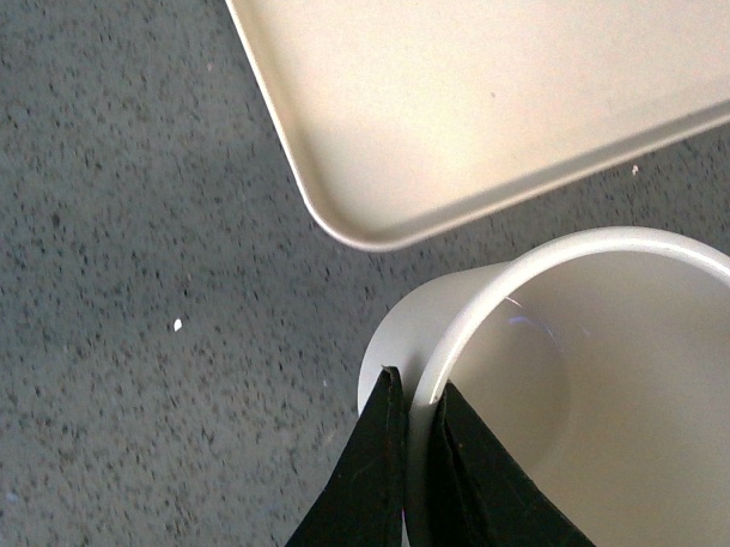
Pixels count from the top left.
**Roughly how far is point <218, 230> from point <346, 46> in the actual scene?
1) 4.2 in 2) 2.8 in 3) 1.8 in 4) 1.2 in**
1)

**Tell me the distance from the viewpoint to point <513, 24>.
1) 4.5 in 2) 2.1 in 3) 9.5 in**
3)

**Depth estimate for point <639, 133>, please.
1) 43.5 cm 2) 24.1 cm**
2)

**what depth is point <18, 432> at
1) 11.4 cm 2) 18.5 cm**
2)

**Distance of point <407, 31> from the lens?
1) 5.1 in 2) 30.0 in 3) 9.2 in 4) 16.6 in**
3)

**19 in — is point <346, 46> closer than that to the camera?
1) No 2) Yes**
2)

